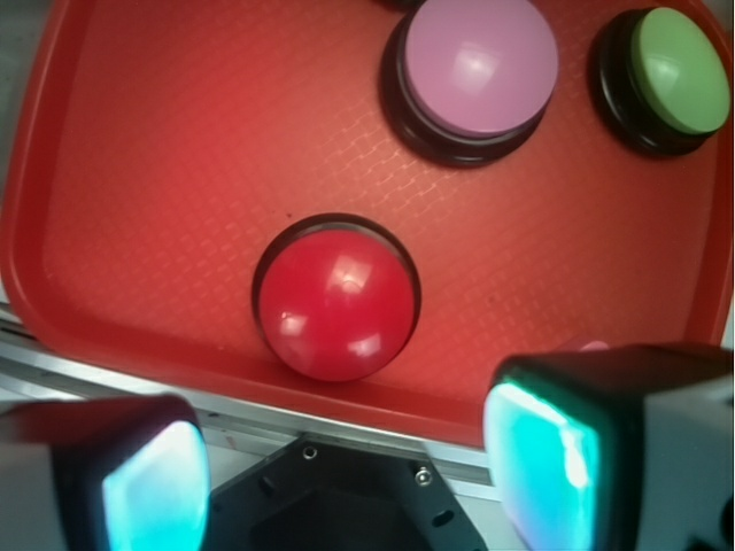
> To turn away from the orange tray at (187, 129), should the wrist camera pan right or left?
right
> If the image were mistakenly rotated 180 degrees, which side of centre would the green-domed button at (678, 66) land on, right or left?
left
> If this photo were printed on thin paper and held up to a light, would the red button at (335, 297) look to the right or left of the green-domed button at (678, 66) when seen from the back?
right
